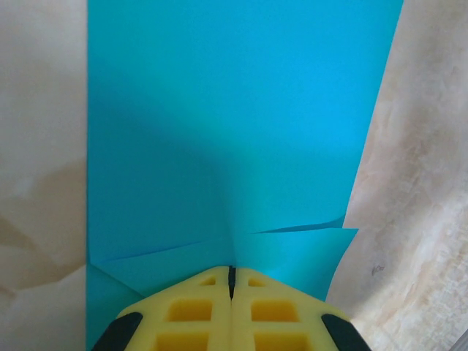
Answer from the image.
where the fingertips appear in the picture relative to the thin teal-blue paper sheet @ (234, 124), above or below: below
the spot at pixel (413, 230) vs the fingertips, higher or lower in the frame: higher
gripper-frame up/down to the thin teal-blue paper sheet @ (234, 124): 2.0 inches up
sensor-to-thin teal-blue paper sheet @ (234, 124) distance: 3.1 inches
